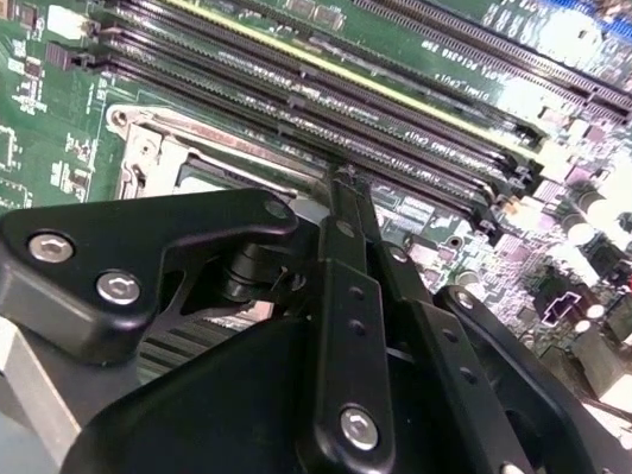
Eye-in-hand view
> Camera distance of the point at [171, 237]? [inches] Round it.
About 4 inches from the camera.
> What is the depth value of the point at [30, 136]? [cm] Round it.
Roughly 17 centimetres.
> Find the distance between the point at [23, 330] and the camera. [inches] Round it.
Around 3 inches.
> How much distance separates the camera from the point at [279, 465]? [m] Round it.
The point at [279, 465] sits about 0.06 metres away.
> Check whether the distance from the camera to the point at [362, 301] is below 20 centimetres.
Yep.
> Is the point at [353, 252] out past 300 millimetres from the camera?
Nope.
